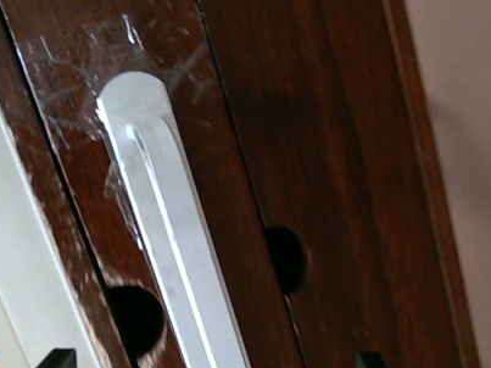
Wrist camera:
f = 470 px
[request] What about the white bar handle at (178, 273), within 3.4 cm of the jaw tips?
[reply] Nope.
